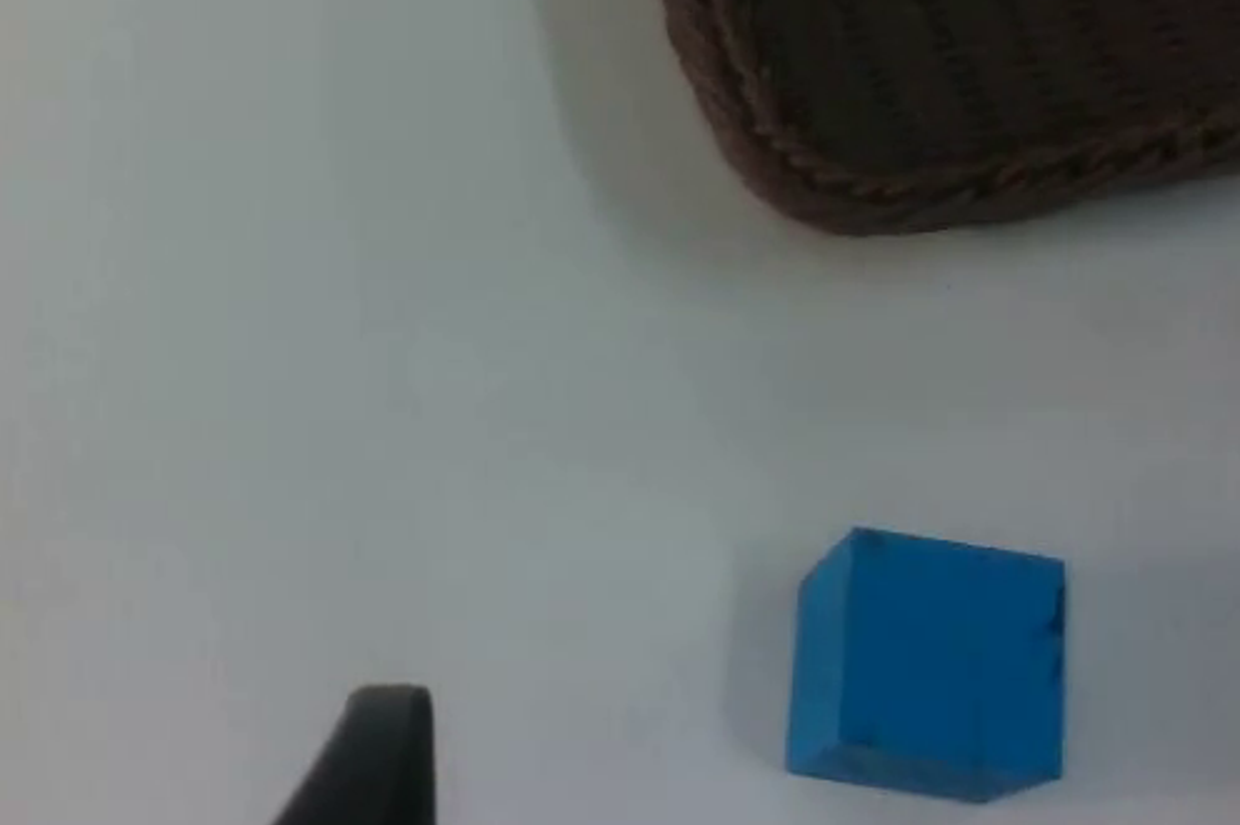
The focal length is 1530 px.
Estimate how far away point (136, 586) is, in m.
0.39
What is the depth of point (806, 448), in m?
0.41
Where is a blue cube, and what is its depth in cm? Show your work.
Pixel: (931, 641)
Opposite edges: (797, 656), (1061, 676)
Apparent size = √((1061 - 797)² + (676 - 656)²) = 265 px
Real size ≈ 6.1 cm
Distance from the camera = focal length × real size / apparent size = 1530 × 6.1 / 265 = 35.2 cm
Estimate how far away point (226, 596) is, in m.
0.38
